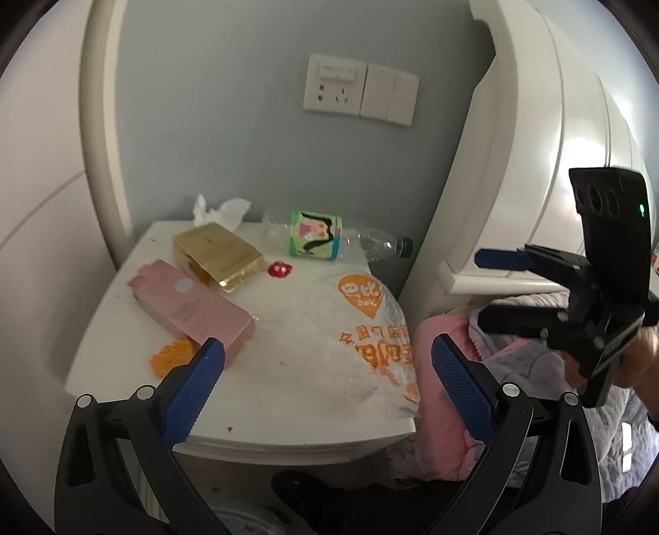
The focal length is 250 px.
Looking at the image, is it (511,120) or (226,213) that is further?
(226,213)

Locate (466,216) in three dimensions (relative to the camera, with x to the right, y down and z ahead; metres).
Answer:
(0.202, -0.073, 0.320)

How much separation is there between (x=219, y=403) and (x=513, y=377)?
0.311 meters

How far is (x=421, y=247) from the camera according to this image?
46.0cm

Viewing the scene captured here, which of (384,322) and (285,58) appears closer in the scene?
(384,322)

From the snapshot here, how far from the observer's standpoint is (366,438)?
16.7 centimetres

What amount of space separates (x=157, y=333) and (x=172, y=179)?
26.3 cm

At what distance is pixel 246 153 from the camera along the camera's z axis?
34.8cm

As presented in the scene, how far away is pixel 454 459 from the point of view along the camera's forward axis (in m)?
0.208

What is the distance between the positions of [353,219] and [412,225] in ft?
0.389

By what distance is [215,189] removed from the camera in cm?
37.5

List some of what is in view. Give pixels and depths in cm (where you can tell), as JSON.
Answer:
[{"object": "pink box", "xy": [190, 309], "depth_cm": 20.4}, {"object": "gold box", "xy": [218, 255], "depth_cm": 28.1}, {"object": "green label", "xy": [321, 239], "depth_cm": 32.4}, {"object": "orange scrap", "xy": [173, 356], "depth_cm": 18.6}, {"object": "bluish liner", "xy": [243, 523]}, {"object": "white headboard", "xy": [536, 165]}]

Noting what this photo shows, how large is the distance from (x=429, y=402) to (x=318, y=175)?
1.212ft

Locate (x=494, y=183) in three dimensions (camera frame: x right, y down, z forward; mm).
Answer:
(210, -104, 253)

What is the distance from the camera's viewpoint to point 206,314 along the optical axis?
0.673 ft

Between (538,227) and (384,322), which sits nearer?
(384,322)

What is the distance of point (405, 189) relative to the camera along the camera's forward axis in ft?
1.358

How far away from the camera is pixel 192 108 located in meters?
0.286
